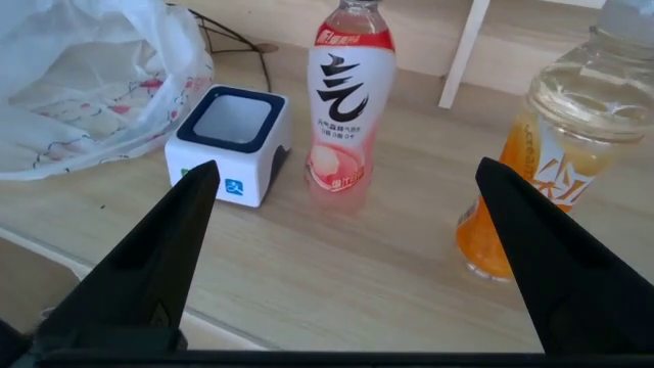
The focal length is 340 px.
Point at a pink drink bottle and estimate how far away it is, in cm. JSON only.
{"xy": [349, 103], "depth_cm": 24.0}
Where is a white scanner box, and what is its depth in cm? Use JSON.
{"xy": [231, 143], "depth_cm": 31.7}
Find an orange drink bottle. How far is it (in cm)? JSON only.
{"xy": [549, 165], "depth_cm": 18.9}
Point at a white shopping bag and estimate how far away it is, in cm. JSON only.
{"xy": [87, 92], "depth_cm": 49.4}
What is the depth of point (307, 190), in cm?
36.5
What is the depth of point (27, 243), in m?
0.305
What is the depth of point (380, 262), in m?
0.307
